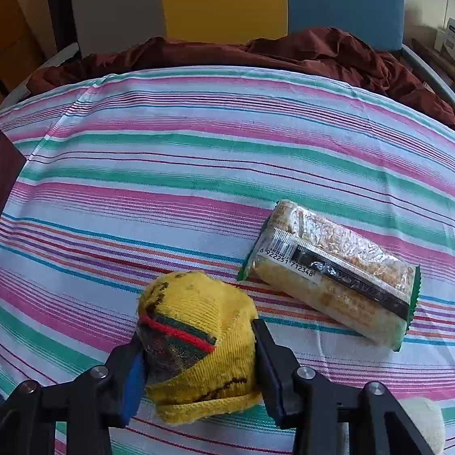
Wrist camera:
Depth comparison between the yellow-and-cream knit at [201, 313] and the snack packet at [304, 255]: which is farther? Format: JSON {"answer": "snack packet"}
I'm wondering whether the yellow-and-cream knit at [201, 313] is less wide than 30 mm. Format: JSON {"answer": false}
